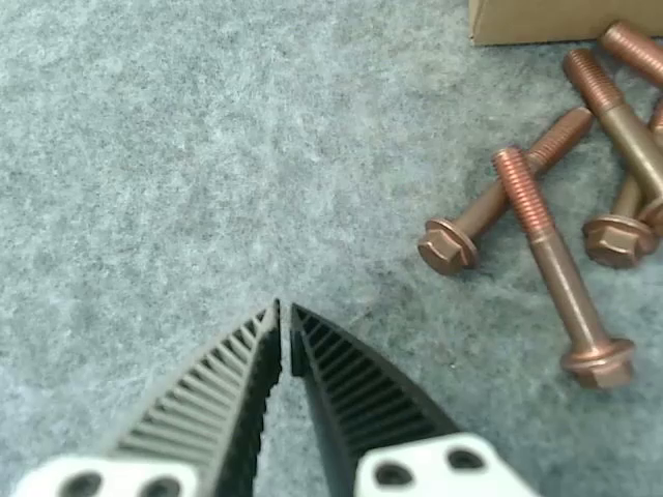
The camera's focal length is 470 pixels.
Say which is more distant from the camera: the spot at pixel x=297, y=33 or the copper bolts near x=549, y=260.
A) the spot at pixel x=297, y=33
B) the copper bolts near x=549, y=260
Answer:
A
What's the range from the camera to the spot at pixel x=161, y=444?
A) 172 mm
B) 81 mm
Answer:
B
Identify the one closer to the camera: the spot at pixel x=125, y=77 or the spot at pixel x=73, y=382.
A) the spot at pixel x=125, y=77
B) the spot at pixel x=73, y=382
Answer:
B
